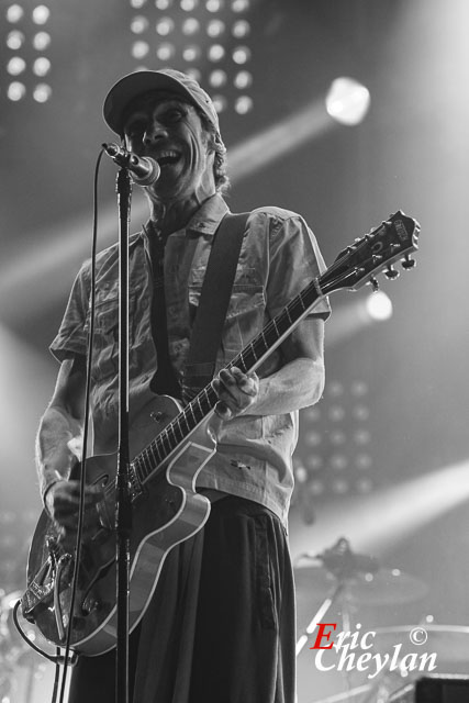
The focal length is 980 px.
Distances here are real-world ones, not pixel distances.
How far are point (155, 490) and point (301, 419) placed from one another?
4.03 m

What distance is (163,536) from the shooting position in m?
2.27

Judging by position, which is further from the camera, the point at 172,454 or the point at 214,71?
the point at 214,71

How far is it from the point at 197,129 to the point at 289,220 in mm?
461

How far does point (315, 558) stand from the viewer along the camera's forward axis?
206 inches

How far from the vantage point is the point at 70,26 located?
641 cm

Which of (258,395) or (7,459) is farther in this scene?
(7,459)

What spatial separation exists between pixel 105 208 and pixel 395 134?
6.46 feet

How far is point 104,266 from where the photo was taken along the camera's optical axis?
3.03 m

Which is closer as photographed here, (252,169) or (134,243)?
(134,243)

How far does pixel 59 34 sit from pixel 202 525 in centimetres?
495

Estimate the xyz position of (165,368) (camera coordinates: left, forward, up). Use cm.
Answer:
(18, 259, -5)

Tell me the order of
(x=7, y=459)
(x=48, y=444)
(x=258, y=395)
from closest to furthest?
1. (x=258, y=395)
2. (x=48, y=444)
3. (x=7, y=459)

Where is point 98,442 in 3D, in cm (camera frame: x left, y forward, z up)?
(38, 270, -25)

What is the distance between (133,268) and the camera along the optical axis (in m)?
2.93

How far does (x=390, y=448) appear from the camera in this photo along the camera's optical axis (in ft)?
20.1

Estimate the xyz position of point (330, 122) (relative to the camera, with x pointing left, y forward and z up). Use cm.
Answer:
(-63, 647, 152)

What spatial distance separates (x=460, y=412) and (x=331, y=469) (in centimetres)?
89

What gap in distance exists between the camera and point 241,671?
2139 mm

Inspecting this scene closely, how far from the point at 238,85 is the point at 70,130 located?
3.77 feet

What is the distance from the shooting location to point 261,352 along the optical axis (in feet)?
7.63

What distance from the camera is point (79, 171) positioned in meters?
6.40

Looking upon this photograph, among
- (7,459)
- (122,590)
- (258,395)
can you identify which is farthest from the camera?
(7,459)
